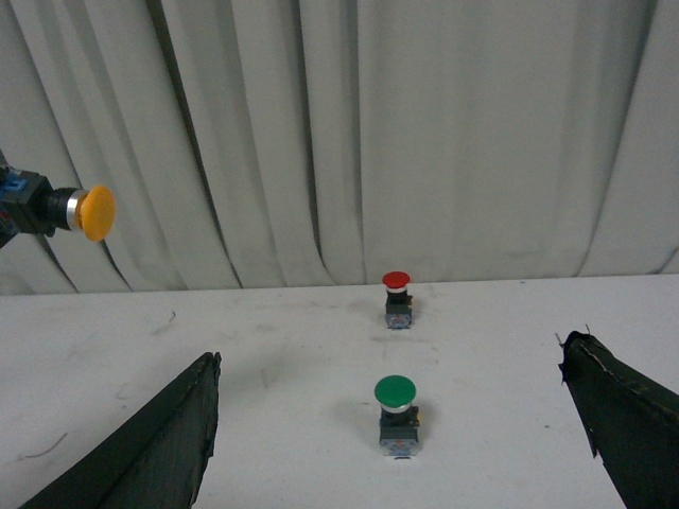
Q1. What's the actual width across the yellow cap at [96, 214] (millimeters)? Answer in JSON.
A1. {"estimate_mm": 31}

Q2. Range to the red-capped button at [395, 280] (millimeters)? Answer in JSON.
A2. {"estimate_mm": 577}

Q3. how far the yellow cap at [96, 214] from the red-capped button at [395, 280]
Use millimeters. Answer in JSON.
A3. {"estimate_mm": 381}

